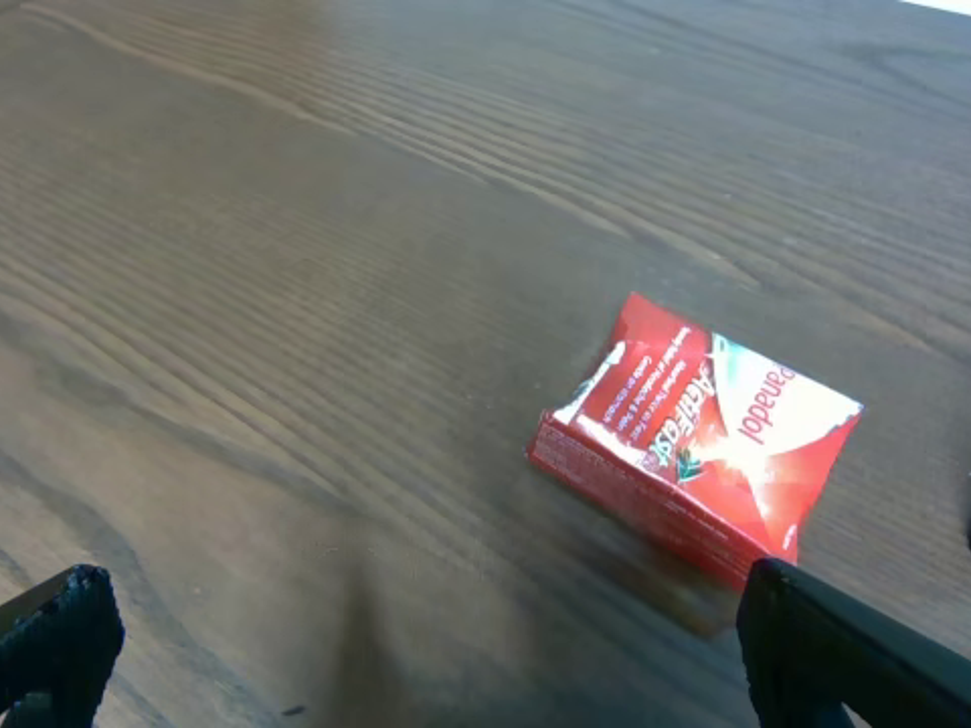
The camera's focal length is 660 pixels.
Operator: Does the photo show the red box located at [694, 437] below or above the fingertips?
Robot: above
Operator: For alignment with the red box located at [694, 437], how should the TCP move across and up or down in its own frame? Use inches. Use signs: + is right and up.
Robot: 3.5, -1.5
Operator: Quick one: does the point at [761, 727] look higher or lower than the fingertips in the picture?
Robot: lower
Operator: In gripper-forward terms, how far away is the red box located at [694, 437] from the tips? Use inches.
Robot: 4.0
